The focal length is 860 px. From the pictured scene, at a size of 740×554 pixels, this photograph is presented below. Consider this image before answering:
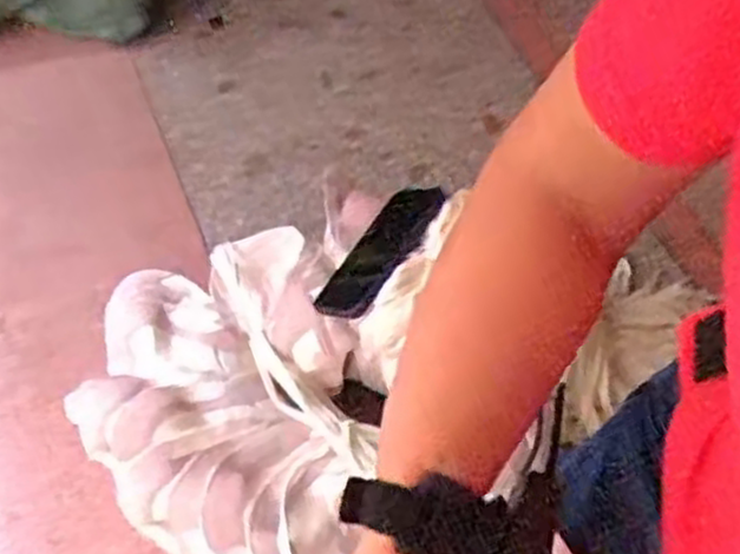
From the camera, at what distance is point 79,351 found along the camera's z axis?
1.126 m

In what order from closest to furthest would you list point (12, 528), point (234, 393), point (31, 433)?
point (234, 393)
point (12, 528)
point (31, 433)

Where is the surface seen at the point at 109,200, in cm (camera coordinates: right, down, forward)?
(-40.4, -11.6, 138.1)

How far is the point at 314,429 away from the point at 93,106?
0.774 metres

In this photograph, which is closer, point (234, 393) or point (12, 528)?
point (234, 393)

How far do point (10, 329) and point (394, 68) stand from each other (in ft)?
2.218

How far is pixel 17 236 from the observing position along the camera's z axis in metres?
1.353

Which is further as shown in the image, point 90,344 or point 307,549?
point 90,344

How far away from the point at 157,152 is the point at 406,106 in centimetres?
41.2

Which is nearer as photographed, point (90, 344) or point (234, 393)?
point (234, 393)

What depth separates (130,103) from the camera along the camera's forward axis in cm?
137.4

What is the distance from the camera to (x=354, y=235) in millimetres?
941

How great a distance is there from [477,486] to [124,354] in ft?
2.231

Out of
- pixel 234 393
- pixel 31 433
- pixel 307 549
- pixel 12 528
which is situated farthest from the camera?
pixel 31 433

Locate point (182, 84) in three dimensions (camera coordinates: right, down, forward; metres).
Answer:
(-0.285, -0.294, 1.365)

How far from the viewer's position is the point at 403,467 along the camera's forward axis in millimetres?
343

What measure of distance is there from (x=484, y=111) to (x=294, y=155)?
0.287m

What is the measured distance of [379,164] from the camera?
4.019 ft

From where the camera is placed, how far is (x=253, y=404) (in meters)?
0.850

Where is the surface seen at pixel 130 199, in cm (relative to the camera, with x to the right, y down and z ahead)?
(-37.3, -11.8, 138.6)

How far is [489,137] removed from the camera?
1.259 m

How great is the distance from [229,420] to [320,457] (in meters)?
0.098

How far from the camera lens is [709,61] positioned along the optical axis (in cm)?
27.1
